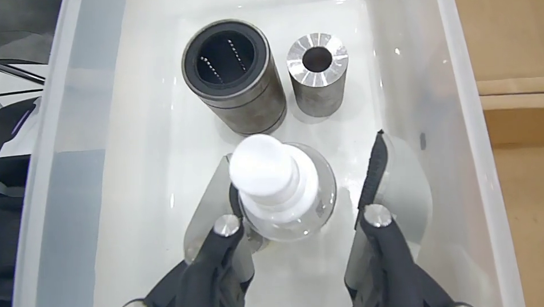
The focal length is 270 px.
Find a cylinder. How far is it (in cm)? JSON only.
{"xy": [316, 58], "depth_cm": 17.5}
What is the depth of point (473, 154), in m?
0.105
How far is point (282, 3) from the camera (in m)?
0.238
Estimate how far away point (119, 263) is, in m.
0.175
